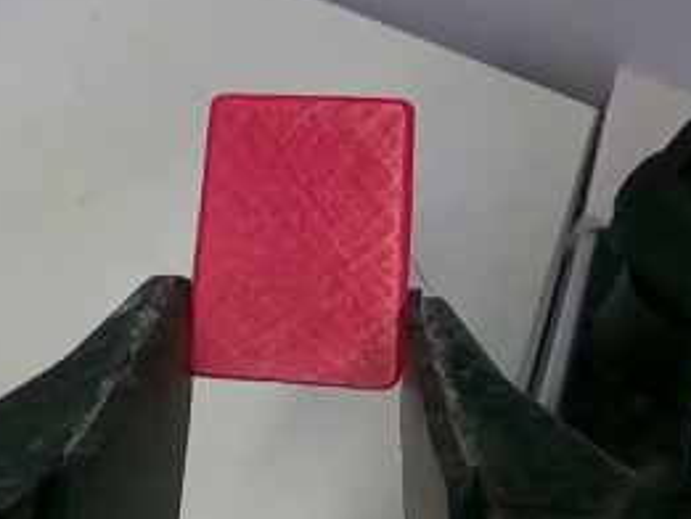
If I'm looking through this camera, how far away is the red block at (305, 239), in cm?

around 14.6 centimeters

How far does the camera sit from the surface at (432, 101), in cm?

around 70.0 centimeters

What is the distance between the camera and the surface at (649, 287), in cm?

around 49.6 centimeters

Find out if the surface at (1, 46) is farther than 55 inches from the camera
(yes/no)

no

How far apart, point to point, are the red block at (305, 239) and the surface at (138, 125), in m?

around 0.487 meters

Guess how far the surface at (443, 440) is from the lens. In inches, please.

around 3.7 inches

